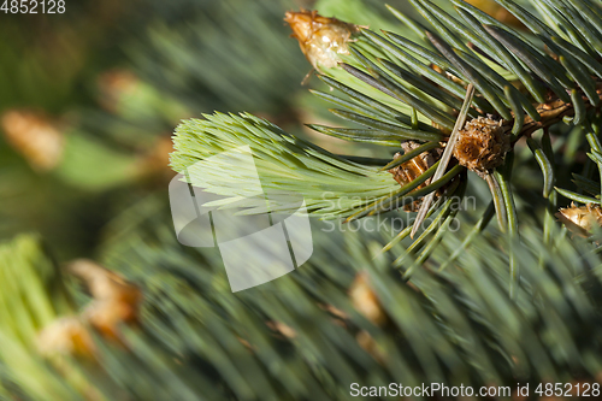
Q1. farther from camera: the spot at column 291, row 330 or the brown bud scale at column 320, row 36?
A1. brown bud scale at column 320, row 36

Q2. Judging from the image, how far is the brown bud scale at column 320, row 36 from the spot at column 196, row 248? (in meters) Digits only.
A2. 0.045

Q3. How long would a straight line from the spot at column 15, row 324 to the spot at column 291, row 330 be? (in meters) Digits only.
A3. 0.044

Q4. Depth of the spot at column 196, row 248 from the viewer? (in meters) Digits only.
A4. 0.120

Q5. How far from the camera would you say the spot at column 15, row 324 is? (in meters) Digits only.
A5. 0.097

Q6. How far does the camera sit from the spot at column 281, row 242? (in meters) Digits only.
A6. 0.110

